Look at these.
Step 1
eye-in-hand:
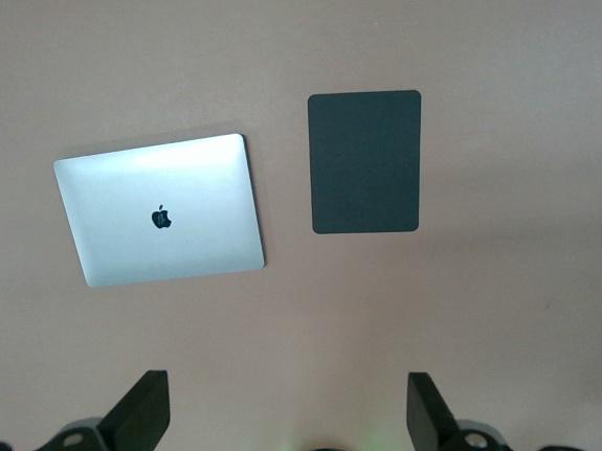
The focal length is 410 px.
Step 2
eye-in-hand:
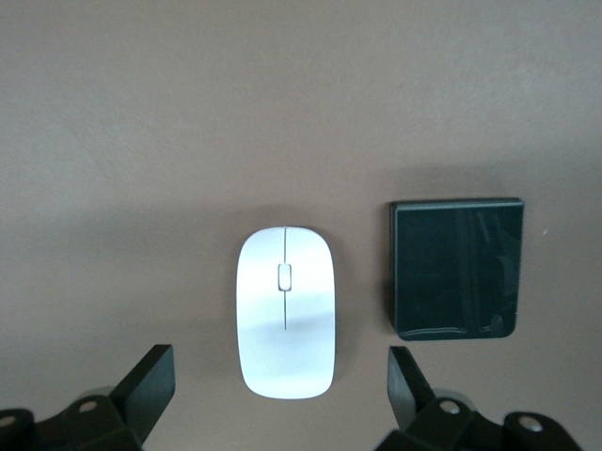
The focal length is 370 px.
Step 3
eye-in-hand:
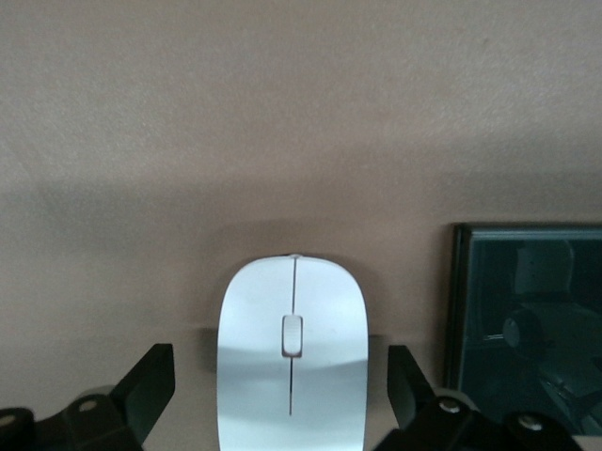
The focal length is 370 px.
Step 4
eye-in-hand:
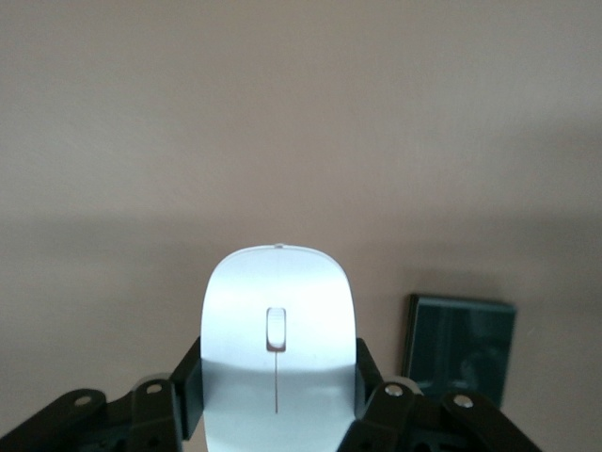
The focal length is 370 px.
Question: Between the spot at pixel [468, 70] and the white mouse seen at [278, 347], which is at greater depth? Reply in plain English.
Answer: Looking at the spot at pixel [468, 70] and the white mouse seen at [278, 347], the one further back is the spot at pixel [468, 70].

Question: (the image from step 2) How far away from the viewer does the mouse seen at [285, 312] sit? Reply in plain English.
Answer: The distance from the camera to the mouse seen at [285, 312] comes out to 0.207 meters.

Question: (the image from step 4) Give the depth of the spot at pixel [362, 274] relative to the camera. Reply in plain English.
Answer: The depth of the spot at pixel [362, 274] is 0.269 meters.

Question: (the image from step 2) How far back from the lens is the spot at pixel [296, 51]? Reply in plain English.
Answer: Seen from the camera, the spot at pixel [296, 51] lies at a depth of 0.202 meters.

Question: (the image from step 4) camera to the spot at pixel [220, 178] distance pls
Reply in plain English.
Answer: Judging by eye, the spot at pixel [220, 178] is 0.263 meters from the camera.

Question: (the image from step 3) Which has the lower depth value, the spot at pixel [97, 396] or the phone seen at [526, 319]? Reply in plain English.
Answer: Comparing the spot at pixel [97, 396] with the phone seen at [526, 319], the nearer to the camera is the spot at pixel [97, 396].

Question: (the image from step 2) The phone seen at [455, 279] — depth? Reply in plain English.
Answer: The z-distance from the camera to the phone seen at [455, 279] is 0.212 meters.

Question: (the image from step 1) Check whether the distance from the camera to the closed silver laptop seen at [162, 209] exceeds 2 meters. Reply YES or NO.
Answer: NO.

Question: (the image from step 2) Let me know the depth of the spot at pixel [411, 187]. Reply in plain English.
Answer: The range from the camera to the spot at pixel [411, 187] is 0.215 meters.

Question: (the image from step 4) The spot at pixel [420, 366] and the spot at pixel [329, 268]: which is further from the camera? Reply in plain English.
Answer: Comparing the spot at pixel [329, 268] and the spot at pixel [420, 366], the more distant object is the spot at pixel [420, 366].

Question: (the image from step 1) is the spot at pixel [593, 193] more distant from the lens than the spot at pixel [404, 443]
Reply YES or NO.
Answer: NO.

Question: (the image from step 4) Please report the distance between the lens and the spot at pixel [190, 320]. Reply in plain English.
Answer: The spot at pixel [190, 320] appears at a camera distance of 0.274 meters.

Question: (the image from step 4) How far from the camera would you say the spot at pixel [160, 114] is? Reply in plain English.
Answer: The distance between the lens and the spot at pixel [160, 114] is 0.258 meters.

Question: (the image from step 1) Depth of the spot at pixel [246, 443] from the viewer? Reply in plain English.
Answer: The spot at pixel [246, 443] sits 0.734 meters from the camera.

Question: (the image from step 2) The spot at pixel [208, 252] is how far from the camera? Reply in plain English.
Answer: The distance from the camera to the spot at pixel [208, 252] is 0.226 meters.

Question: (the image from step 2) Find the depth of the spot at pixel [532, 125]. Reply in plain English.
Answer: The distance between the lens and the spot at pixel [532, 125] is 0.206 meters.

